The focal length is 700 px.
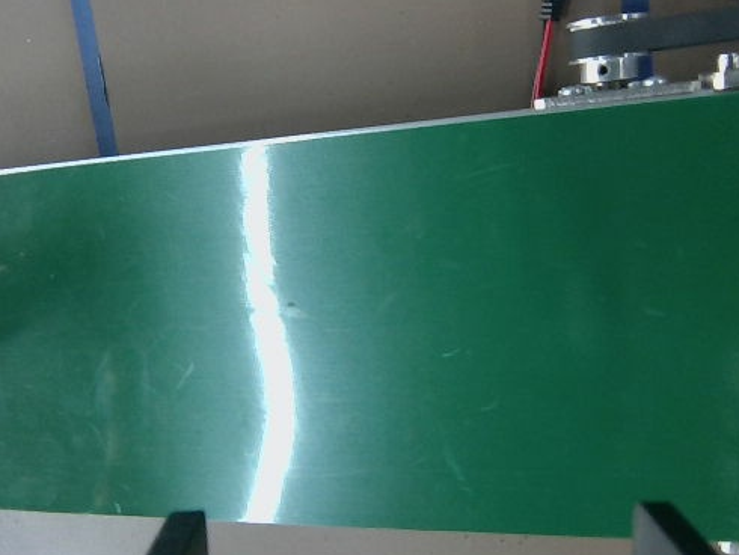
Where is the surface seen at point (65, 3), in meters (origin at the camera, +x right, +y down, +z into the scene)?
(-0.143, -0.129, 0.324)

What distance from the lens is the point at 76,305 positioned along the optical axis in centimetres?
28.3

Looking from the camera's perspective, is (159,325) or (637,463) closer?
(637,463)

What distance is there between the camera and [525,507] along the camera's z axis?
253mm

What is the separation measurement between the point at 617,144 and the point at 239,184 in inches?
5.13

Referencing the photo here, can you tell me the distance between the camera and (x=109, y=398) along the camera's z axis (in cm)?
29.0

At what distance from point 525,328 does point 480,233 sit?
0.04 meters

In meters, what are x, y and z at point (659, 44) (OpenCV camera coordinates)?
(0.095, -0.077, 0.228)

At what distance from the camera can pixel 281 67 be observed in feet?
1.00

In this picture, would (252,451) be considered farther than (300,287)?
Yes

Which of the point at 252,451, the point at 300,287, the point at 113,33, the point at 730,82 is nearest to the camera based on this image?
the point at 730,82

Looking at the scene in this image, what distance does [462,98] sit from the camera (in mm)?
291

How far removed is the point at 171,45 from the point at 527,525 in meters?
0.25

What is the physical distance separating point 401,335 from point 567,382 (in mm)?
59

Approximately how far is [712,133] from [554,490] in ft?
0.43

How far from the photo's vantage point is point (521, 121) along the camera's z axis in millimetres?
223

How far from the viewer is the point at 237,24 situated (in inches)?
12.07

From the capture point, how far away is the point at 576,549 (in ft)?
1.08

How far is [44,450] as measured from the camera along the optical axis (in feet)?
0.99

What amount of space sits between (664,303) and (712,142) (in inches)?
2.07

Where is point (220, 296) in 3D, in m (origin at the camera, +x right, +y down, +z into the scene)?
(-0.057, 0.007, 0.266)

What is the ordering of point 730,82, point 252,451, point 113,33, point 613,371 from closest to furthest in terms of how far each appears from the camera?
point 730,82
point 613,371
point 252,451
point 113,33

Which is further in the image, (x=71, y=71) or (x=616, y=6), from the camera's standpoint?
(x=71, y=71)
